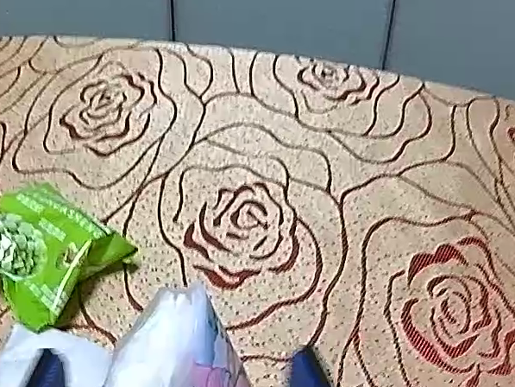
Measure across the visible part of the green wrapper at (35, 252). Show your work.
Real span ≈ 4.2 cm
Edge pixels: (0, 284), (82, 212)
Span in pixels = √((82 - 0)² + (284 - 212)²) = 109 px
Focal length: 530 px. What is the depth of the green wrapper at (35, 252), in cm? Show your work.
Distance = focal length · real span / span in pixels = 530 · 4.2 / 109 = 20.4 cm
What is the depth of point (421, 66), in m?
0.806
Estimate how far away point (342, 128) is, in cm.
27.7
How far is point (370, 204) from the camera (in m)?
0.233
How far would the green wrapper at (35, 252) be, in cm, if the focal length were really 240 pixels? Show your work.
Distance = focal length · real span / span in pixels = 240 · 4.2 / 109 = 9.2 cm
